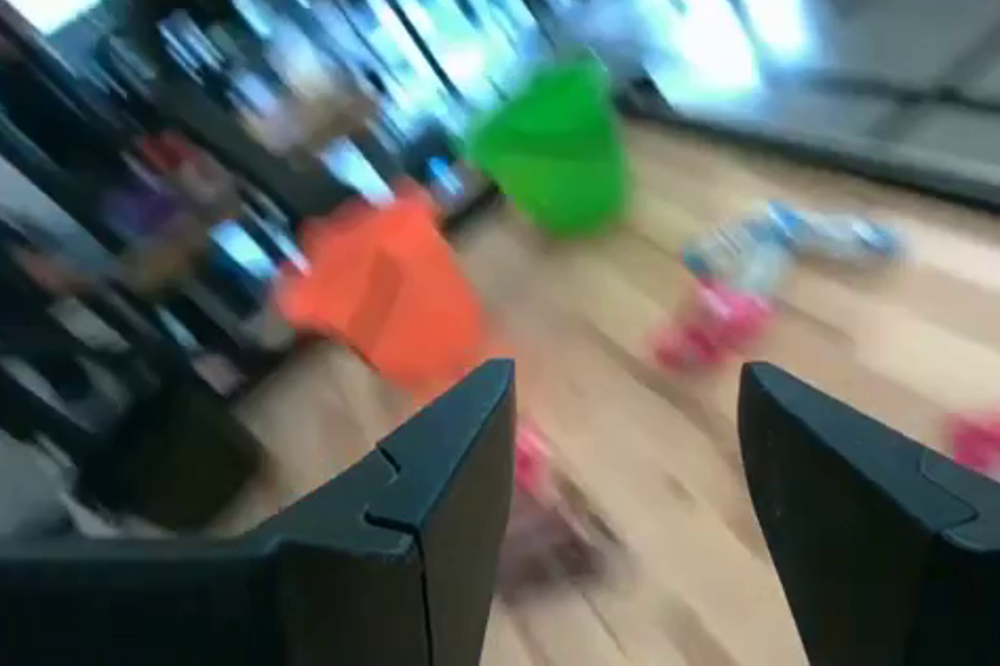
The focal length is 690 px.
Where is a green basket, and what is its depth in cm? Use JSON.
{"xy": [547, 148], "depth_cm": 61.0}
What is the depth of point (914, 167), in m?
0.513
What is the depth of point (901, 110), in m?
2.060
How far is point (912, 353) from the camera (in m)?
0.410
